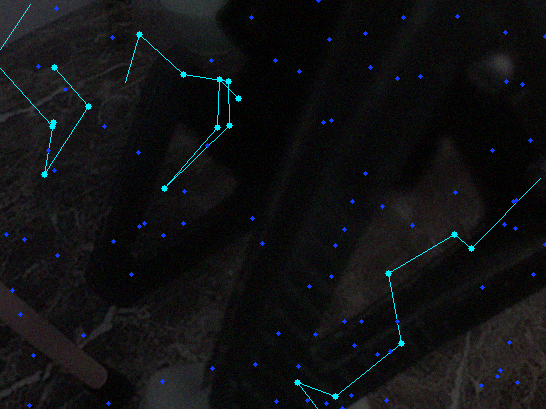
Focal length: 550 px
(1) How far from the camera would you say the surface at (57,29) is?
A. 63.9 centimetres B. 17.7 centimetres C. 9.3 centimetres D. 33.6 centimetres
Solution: A.
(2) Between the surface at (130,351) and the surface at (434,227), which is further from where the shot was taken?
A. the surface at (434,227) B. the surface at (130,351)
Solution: A.
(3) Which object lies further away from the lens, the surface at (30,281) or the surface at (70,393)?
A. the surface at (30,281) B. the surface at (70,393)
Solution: A.
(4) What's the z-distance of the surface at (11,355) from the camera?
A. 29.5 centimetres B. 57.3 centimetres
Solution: A.
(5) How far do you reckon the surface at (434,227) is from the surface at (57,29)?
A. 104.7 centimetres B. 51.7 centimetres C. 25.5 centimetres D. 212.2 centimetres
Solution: B.
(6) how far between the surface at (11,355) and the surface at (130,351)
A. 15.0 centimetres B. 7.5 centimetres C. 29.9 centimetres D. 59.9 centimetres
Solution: B.
